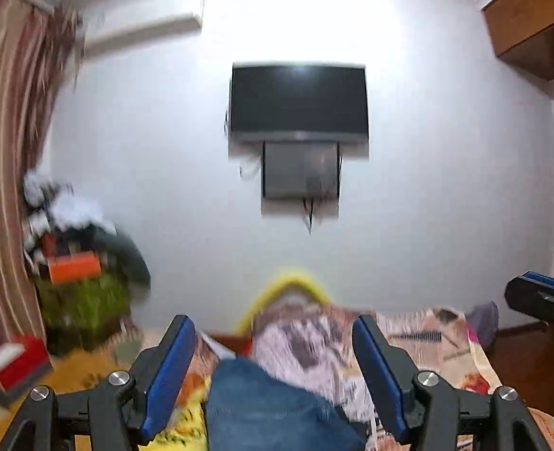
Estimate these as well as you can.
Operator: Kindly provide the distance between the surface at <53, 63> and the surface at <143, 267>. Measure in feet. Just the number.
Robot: 5.1
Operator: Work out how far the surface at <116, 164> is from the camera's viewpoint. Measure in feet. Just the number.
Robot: 5.1
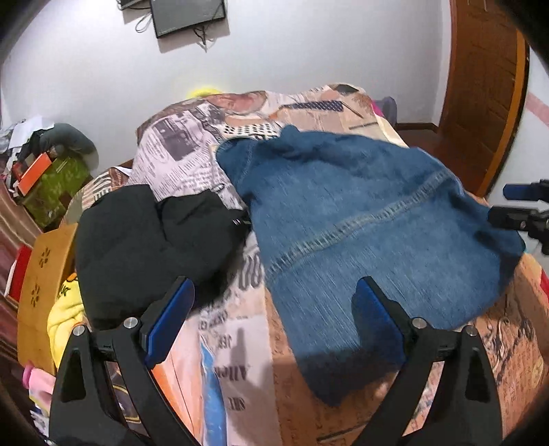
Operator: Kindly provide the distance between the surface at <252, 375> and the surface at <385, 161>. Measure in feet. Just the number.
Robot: 0.8
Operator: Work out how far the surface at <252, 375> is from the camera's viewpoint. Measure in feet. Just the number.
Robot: 0.5
